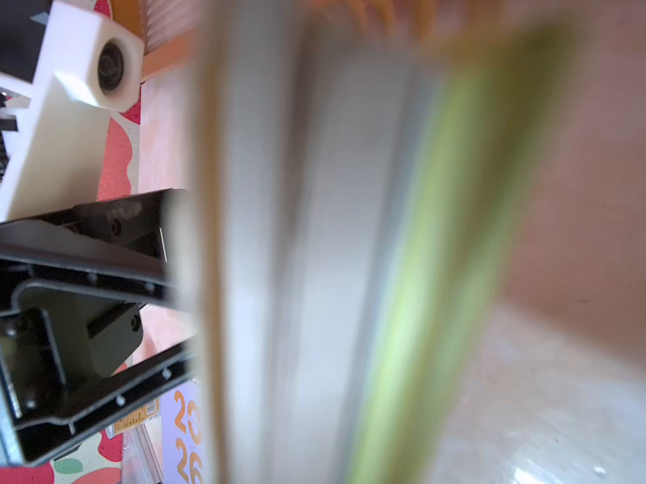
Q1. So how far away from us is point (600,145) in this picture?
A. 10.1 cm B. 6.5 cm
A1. A.

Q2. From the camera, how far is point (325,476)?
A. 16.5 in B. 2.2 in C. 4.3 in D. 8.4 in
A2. C.

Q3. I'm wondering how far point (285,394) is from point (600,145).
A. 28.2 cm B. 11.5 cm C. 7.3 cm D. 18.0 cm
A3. B.

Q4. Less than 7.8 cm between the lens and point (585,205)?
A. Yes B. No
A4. B.

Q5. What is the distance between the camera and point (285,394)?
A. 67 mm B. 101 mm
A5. B.

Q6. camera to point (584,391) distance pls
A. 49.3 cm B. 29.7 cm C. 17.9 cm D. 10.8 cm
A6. D.

